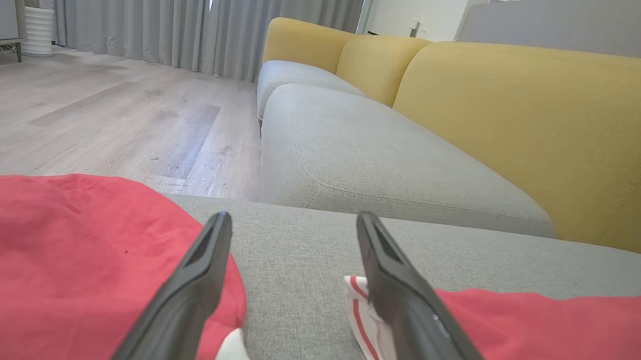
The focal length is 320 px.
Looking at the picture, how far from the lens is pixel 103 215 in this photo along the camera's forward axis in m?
0.206

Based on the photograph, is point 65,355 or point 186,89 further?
point 186,89

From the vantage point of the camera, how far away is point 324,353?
7.11 inches

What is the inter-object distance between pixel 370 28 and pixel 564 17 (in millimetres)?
2030

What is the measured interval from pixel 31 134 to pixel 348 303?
1481 mm

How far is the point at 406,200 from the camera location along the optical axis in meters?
0.568

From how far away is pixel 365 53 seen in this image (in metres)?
2.062

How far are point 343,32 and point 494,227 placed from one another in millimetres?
2365

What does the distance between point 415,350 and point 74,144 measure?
1.470m

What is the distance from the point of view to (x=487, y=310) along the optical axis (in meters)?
0.212

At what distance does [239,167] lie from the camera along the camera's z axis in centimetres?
132.7

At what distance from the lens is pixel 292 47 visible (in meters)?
2.582

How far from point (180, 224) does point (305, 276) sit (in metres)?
0.100

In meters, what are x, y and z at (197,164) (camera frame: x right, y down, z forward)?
(-0.494, -0.063, 1.250)

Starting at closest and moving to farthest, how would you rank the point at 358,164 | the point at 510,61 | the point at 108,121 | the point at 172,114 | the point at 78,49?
the point at 358,164
the point at 510,61
the point at 108,121
the point at 172,114
the point at 78,49

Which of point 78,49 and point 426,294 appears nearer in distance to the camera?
point 426,294

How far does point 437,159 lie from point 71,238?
69.6 centimetres

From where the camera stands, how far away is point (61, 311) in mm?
109

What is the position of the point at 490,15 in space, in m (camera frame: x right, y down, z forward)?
(0.776, -0.756, 1.550)

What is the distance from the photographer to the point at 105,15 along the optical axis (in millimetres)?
2915

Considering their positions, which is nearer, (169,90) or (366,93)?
(366,93)

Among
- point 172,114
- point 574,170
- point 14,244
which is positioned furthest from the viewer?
point 172,114

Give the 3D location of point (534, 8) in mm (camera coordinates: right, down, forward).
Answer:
(827, -668, 1313)
